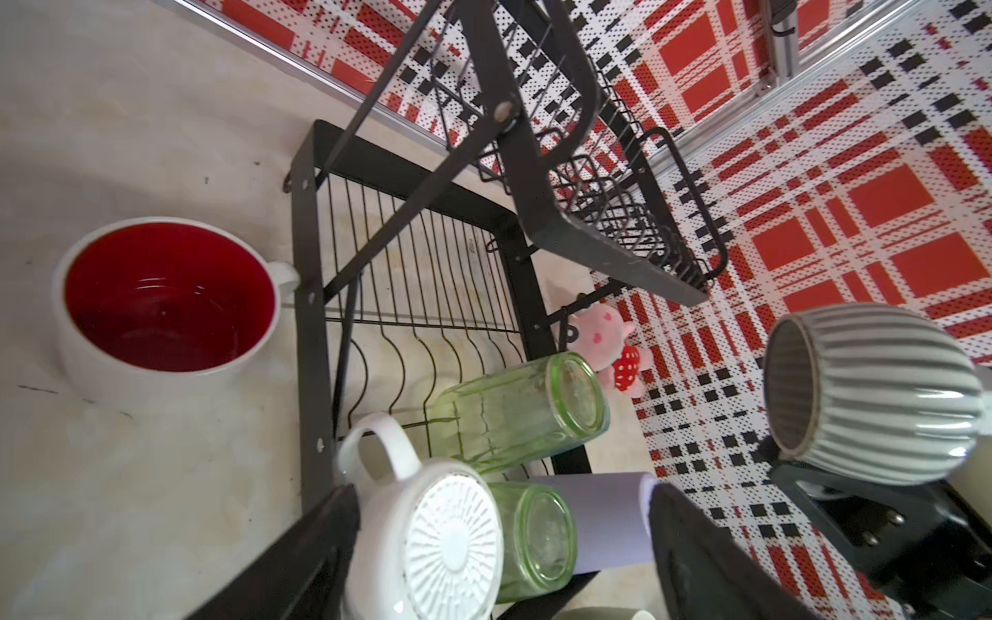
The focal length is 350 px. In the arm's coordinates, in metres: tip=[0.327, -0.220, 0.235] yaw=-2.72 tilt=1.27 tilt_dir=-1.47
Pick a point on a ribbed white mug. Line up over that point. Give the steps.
Ribbed white mug: at (873, 386)
Where the gripper would land: (251, 557)
Gap right in the image ≈ 0.177 m
Gap up in the image ≈ 0.061 m
Image right, in the arm's axes = (cos(yaw), sin(yaw)) = (cos(-2.72), sin(-2.72)) = (-0.912, -0.409)
Image up, in the arm's axes = (-sin(yaw), cos(yaw)) = (0.409, -0.912)
Move = gap right · image right + gap up · image up = 0.177 · (-0.912, -0.409) + 0.061 · (0.409, -0.912) = (-0.136, -0.128) m
Target = tip + move = (0.327, -0.220) + (-0.136, -0.128) = (0.191, -0.348) m
Distance to move = √((-0.136)² + (-0.128)²) = 0.187 m
Lined up to begin with (within 0.02 m)? 0.187 ≥ 0.02, so no
